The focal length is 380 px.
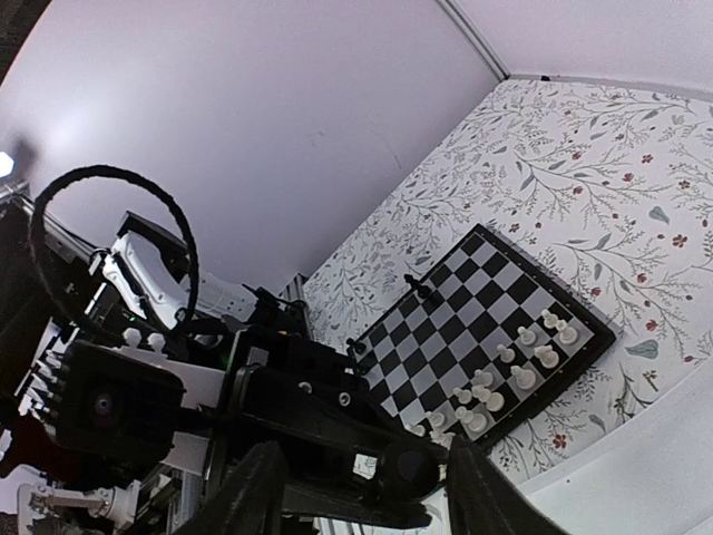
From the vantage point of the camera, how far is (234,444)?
134 mm

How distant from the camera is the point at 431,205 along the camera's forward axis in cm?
69.6

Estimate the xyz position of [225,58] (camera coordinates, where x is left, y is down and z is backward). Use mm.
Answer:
(283, -440, -696)

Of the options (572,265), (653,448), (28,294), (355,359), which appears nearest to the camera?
(653,448)

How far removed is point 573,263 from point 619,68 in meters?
0.389

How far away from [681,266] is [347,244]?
0.674 m

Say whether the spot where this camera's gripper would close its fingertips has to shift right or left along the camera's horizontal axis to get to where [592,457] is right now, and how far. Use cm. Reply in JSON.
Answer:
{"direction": "right", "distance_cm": 19.8}

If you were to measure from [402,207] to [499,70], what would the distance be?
45.3cm

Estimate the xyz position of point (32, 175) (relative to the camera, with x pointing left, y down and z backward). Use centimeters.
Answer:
(78.9, -21.6, -66.8)

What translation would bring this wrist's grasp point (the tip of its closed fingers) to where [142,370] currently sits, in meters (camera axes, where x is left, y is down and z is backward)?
(0.073, -0.017, -0.015)

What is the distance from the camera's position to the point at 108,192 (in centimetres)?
74.3

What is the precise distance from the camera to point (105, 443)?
0.312 ft

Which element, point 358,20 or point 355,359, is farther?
point 358,20

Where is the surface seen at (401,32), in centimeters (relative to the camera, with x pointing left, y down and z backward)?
(-9.9, -53.1, -75.7)

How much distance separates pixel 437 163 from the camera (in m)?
0.784

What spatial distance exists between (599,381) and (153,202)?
0.886m

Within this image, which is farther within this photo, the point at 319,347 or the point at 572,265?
the point at 572,265

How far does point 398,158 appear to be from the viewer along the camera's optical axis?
2.916ft

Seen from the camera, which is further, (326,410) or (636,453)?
(636,453)

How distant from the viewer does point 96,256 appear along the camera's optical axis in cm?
39.3

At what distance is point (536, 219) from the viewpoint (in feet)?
1.559

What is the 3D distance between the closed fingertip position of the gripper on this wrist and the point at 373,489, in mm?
19

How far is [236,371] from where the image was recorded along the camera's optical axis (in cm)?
14.8

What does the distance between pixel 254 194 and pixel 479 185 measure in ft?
1.640

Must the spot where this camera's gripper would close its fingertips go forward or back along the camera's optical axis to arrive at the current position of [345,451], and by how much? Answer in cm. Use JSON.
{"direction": "forward", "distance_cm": 3.1}

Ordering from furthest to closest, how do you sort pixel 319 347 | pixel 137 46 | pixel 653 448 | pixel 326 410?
pixel 137 46 → pixel 653 448 → pixel 319 347 → pixel 326 410

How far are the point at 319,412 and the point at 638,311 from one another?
33.3 cm
